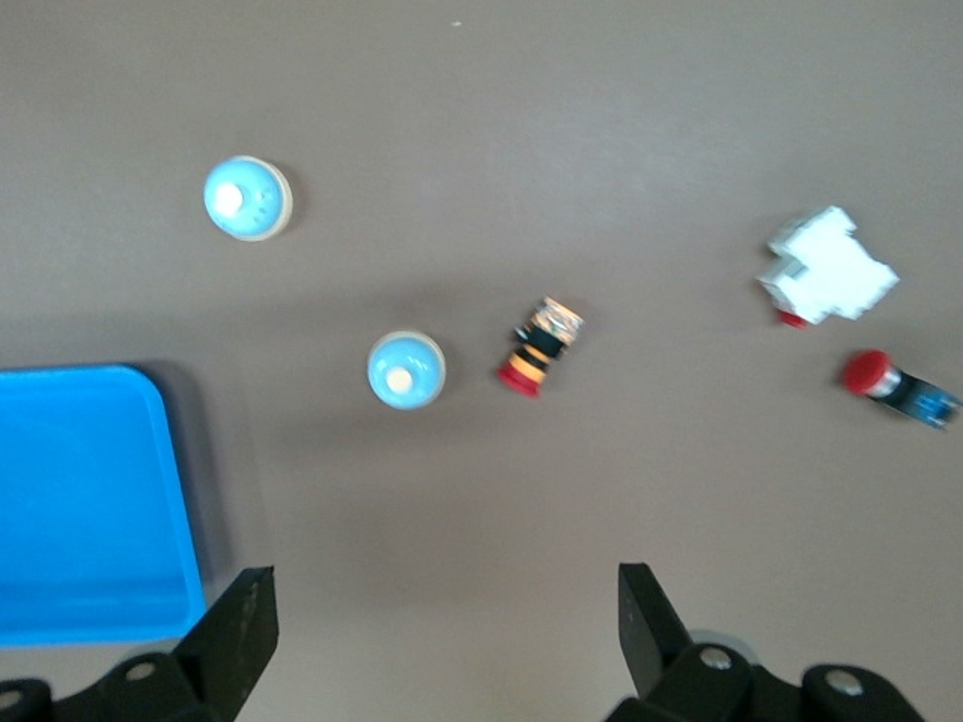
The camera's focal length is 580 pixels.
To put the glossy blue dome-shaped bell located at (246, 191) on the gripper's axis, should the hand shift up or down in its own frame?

Go up.

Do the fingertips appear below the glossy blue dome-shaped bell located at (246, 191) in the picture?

Yes.

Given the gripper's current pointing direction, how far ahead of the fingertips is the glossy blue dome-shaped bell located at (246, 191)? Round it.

Around 11in to go.

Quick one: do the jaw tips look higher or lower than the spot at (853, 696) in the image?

The jaw tips are higher in the image.

